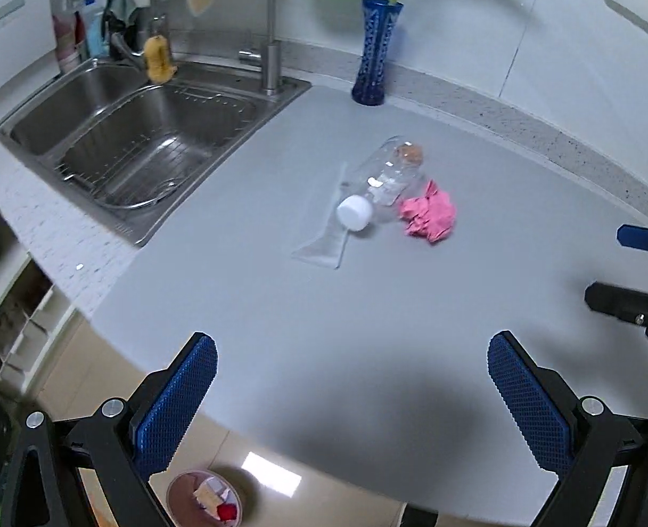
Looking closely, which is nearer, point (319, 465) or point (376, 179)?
point (319, 465)

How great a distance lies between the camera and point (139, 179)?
569mm

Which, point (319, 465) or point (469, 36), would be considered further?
point (469, 36)

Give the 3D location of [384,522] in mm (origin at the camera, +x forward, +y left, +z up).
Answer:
(770, -164, -810)

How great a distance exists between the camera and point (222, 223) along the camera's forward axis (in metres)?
0.332

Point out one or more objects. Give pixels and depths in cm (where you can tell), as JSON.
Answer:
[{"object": "pink trash bin", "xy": [204, 503], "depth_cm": 75.1}, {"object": "blue vase", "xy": [375, 50], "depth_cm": 40.3}, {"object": "clear plastic wrapper", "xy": [326, 226]}, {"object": "clear plastic bottle", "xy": [381, 183]}, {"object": "small orange-brown scrap", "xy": [410, 149], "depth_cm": 40.3}, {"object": "steel double sink", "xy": [136, 135], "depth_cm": 55.8}]

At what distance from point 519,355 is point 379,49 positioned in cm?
46.7

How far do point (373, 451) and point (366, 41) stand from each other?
1.657 ft

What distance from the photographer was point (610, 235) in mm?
358

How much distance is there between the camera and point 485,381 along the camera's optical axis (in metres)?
0.250

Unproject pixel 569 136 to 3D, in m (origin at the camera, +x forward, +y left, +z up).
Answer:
(0.395, -0.400, 0.205)

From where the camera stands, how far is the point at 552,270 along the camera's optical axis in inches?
12.51

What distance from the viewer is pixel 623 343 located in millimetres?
261

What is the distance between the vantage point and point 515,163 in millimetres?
428

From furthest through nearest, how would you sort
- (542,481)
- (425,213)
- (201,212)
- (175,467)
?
(175,467) > (201,212) > (425,213) > (542,481)

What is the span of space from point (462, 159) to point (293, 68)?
0.368m

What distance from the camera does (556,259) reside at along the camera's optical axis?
32.8 cm

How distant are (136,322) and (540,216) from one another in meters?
0.488
